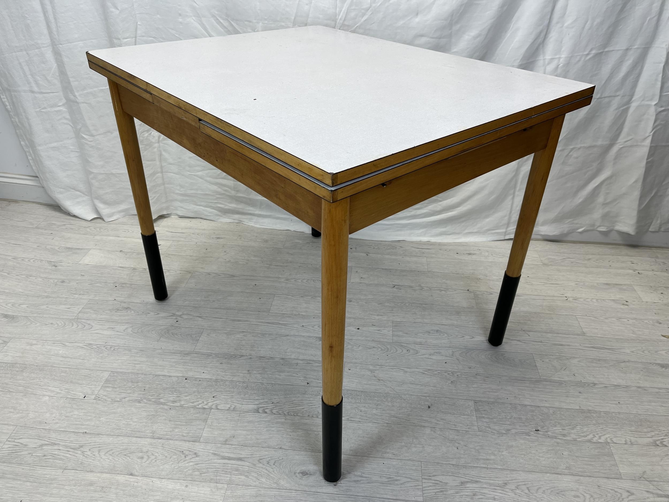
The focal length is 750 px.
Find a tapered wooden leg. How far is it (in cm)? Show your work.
Location: (332, 329)
Edges: (330, 482), (334, 203)
Size in pixels = sqrt((334 - 330)^2 + (482 - 203)^2) = 279 px
Actual size ≈ 56.4 cm
Distance from the camera = focal length * actual size / size in pixels = 750 * 56.4 / 279 = 151.6 cm
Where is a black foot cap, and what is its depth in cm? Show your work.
Location: (332, 441)
Edges: (331, 406), (332, 482)
Size in pixels = sqrt((332 - 331)^2 + (482 - 406)^2) = 76 px
Actual size ≈ 17.2 cm
Distance from the camera = focal length * actual size / size in pixels = 750 * 17.2 / 76 = 169.7 cm
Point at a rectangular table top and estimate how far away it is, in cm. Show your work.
Location: (336, 94)
Edges: (87, 54), (589, 94)
Size in pixels = sqrt((589 - 87)^2 + (94 - 54)^2) = 504 px
Actual size ≈ 110.4 cm
Distance from the camera = focal length * actual size / size in pixels = 750 * 110.4 / 504 = 164.3 cm
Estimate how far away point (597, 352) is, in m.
2.19
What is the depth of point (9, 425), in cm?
189.4
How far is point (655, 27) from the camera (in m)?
2.33
